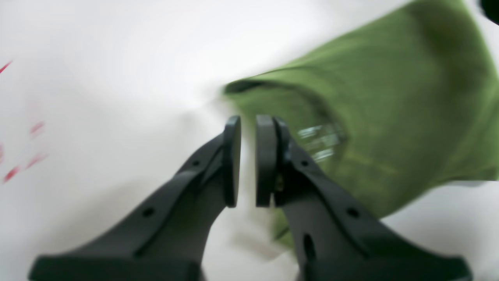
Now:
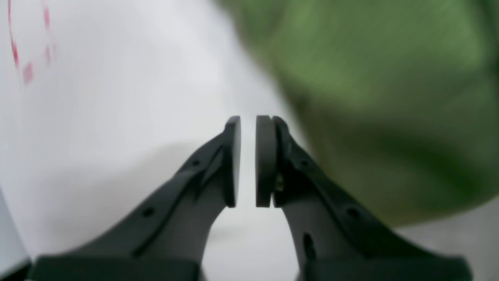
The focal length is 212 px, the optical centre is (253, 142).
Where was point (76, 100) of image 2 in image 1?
[47, 187]
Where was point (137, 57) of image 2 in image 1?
[119, 148]
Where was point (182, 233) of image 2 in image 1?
on the gripper
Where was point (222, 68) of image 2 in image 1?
hidden
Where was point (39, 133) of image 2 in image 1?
out of view
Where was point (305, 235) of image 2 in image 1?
on the gripper
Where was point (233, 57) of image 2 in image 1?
hidden
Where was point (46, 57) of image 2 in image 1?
[20, 148]
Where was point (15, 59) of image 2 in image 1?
out of view
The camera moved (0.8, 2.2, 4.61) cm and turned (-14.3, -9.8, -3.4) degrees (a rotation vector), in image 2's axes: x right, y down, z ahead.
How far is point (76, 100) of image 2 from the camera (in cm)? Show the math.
Match in image 1: (47, 187)
Lens distortion: small
Without the rotation = (47, 187) rotated by (14.3, 9.8, 3.4) degrees = (109, 121)
Parallax in x = 109 - 76 = 33 px
Pixels from centre = 109 - 253 = -144 px
Depth = (focal length * move right - pixels from centre * move ahead) / parallax = (212 * 0.8 - (-144) * 4.61) / 33 = (169.6 - (-663.84)) / 33 = 833.44 / 33 = 25.3 cm
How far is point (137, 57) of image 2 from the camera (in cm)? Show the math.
Match in image 1: (119, 148)
Lens distortion: small
Without the rotation = (119, 148) rotated by (14.3, 9.8, 3.4) degrees = (164, 89)
Parallax in y = 89 - 57 = 32 px
Pixels from centre = 89 - 142 = -53 px
Depth = (focal length * move down - pixels from centre * move ahead) / parallax = (212 * 2.2 - (-53) * 4.61) / 32 = (466.4 - (-244.33)) / 32 = 710.73 / 32 = 22.2 cm
